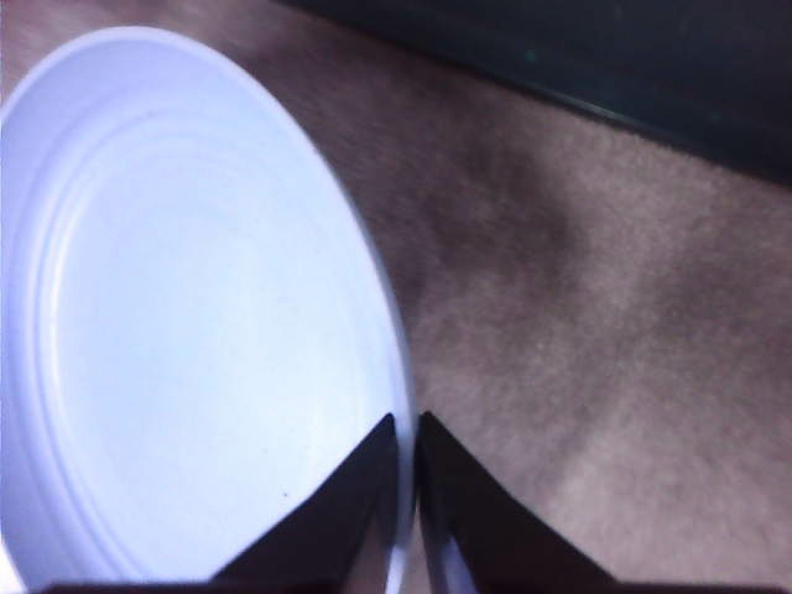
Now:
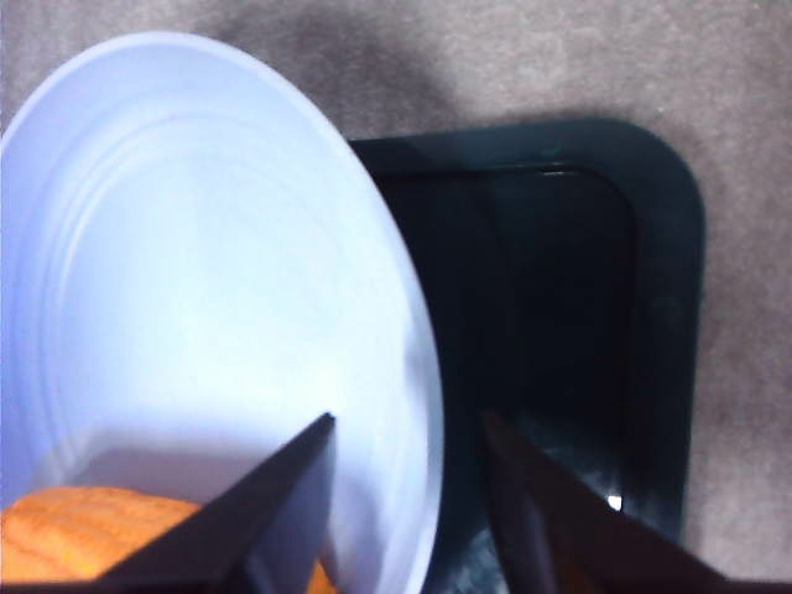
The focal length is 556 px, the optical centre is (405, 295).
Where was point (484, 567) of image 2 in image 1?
out of view
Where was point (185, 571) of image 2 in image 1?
on the gripper
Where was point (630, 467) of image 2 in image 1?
out of view
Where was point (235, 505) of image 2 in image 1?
on the gripper
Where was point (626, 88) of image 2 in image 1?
out of view
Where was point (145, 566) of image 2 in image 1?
on the gripper
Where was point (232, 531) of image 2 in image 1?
on the gripper
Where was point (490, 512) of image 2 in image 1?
on the gripper
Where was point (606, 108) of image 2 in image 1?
out of view
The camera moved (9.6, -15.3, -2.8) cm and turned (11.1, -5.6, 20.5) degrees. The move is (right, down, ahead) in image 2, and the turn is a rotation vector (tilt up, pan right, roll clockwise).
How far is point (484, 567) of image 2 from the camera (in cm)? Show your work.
Match in image 1: out of view, so can't triangulate
Estimated depth ≈ 14.0 cm
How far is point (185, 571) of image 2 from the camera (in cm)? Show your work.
Match in image 1: it moves with the camera, so can't triangulate
Estimated depth ≈ 6.7 cm
